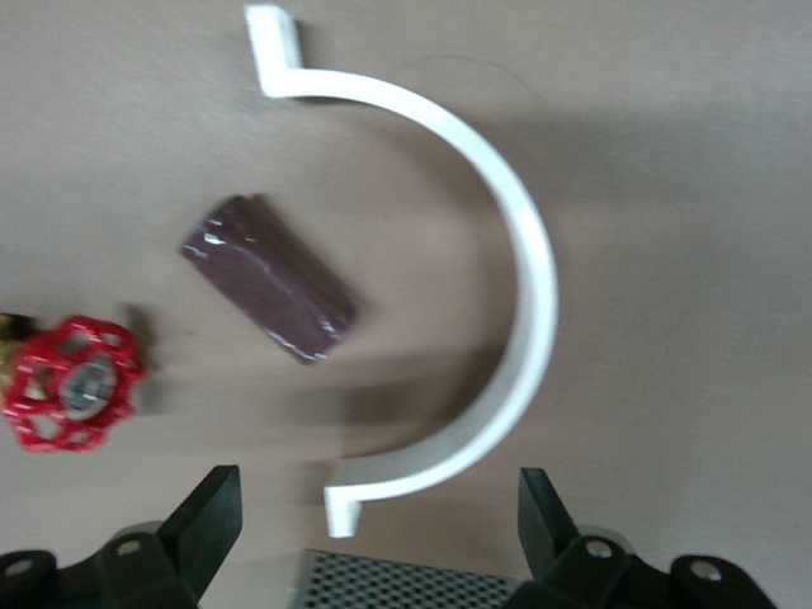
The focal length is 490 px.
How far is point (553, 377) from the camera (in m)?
0.208
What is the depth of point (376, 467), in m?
0.212
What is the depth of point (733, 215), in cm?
18.4
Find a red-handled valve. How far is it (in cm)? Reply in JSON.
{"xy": [74, 373], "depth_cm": 17.2}
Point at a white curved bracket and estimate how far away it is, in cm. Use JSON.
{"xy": [407, 470], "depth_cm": 20.3}
